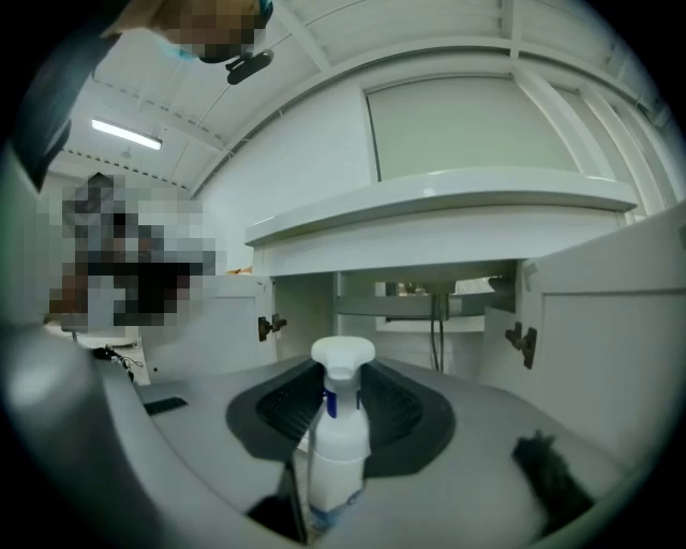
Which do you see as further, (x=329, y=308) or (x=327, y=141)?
(x=327, y=141)

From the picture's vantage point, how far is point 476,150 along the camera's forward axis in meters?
0.697

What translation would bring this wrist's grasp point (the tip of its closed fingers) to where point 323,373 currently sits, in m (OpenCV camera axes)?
(-0.008, 0.013, -0.009)

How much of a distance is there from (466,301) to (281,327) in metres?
0.658

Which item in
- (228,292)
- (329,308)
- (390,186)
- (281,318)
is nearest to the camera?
(390,186)

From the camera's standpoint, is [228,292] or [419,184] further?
[228,292]

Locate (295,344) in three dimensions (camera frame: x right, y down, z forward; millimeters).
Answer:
(-167, 229, 494)

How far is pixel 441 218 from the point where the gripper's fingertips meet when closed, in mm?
253

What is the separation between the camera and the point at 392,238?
267mm

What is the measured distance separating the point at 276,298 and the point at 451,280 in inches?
19.24

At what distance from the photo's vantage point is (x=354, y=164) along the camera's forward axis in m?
0.867

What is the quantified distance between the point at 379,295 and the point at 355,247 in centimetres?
47.3

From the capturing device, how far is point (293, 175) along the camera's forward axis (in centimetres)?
109.8

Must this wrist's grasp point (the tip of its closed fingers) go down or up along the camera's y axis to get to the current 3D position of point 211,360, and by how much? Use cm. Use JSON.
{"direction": "down", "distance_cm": 12.2}

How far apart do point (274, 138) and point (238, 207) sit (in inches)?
33.10

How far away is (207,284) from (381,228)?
34.6cm

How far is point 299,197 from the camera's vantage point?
3.385 ft

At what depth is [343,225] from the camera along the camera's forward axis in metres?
0.309

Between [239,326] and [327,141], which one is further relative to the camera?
[327,141]

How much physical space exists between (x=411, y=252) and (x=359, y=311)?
19.98 inches

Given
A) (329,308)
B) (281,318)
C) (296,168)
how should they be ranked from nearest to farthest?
(281,318), (329,308), (296,168)

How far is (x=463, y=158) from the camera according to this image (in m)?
0.735

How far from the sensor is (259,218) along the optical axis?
122.5cm

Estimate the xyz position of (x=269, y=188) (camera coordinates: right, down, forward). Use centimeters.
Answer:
(-66.2, -75.2, 122.0)

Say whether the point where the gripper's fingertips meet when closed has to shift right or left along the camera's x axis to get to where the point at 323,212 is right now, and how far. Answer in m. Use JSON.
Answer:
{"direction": "left", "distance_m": 0.036}

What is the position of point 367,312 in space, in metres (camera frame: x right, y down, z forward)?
(0.092, 0.166, 0.701)

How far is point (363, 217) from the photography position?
27.9cm
